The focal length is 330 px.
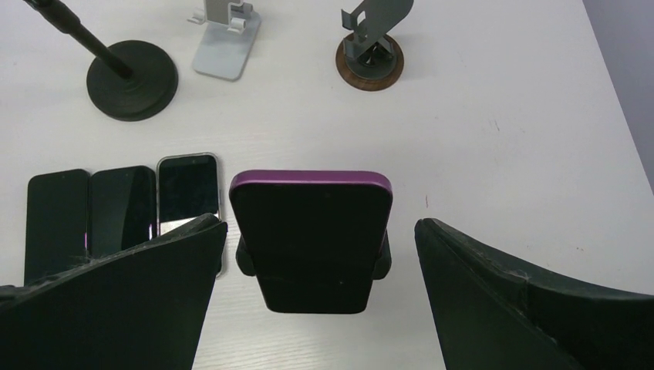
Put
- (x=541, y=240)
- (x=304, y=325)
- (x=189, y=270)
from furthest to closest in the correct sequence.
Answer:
(x=541, y=240) > (x=304, y=325) > (x=189, y=270)

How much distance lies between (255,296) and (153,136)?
240mm

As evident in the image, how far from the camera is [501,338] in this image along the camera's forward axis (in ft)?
0.26

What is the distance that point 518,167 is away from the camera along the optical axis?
1.421 ft

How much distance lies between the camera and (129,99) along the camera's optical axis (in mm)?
417

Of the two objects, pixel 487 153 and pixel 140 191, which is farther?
pixel 487 153

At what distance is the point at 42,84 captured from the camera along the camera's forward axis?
1.420ft

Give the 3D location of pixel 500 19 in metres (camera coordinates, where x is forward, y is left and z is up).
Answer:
(0.486, -0.259, 0.242)

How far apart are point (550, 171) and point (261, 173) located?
43.9 centimetres

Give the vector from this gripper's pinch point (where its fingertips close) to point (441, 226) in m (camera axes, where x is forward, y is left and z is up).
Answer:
(-0.022, -0.047, 0.002)

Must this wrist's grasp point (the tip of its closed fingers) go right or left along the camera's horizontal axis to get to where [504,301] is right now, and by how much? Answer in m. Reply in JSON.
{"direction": "right", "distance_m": 0.045}

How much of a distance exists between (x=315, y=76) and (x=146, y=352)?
41.3 cm

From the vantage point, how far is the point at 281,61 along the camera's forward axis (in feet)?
1.49

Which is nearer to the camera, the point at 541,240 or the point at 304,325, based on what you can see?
the point at 304,325

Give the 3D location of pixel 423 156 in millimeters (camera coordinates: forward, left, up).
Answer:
(431, -129, 34)

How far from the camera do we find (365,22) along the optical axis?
0.39 m

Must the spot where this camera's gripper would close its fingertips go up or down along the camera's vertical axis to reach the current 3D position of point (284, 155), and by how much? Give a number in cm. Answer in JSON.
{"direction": "up", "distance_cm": 5.4}

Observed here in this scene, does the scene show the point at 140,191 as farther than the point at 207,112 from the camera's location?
No

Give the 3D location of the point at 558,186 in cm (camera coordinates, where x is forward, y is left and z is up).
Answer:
(42.9, -30.5, -0.5)

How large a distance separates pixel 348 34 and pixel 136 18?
11.76 inches

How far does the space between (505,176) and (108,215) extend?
49.3cm

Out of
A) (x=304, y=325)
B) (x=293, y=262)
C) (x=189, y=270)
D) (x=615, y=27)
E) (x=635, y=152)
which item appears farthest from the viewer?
(x=615, y=27)

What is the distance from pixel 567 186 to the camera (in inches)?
16.92

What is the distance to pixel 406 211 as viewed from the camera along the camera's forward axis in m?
0.41

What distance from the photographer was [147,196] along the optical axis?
39.4 cm

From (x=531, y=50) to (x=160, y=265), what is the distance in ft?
1.83

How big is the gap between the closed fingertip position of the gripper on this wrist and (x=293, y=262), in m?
0.04
